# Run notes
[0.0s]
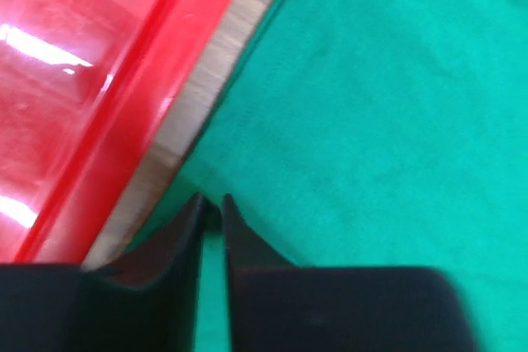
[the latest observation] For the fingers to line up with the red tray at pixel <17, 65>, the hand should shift 3 inches left.
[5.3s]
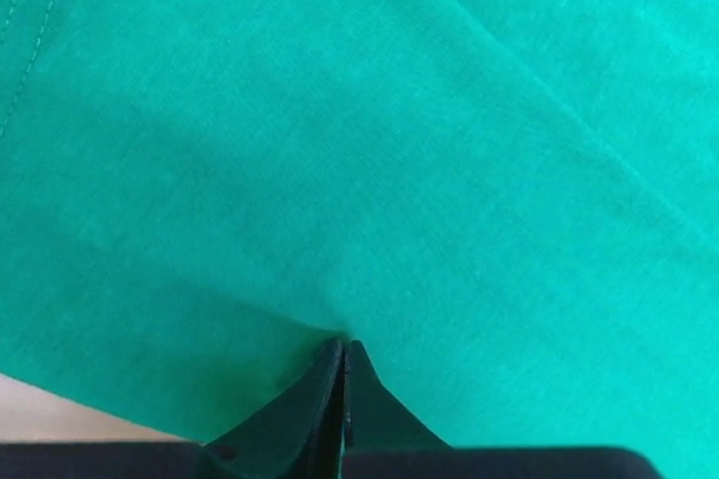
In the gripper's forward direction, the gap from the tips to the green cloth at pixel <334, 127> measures 2 inches.
